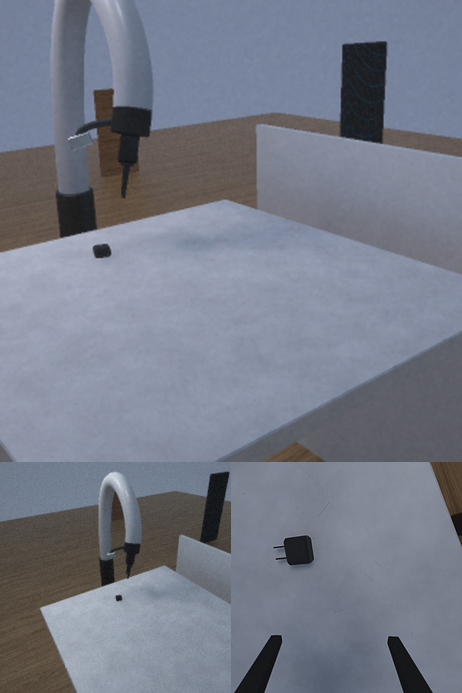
> How far apart, point to point, are the point at 374,673 and the plug @ 298,550?
Options: 0.34 metres | 0.18 metres | 0.64 metres | 1.20 metres
0.18 metres
> Which is the closer of the two, the point at 350,686 or the plug @ 298,550?
Options: the plug @ 298,550 | the point at 350,686
the plug @ 298,550
> Estimate depth: the point at 412,602.
Options: 0.19 metres | 0.35 metres
0.19 metres
> The point at 360,569 is how far from the camera?
Options: 0.12 metres | 0.19 metres
0.19 metres
> distance camera the point at 374,673
Options: 1.00 metres | 0.10 metres | 0.47 metres | 0.22 metres
0.22 metres
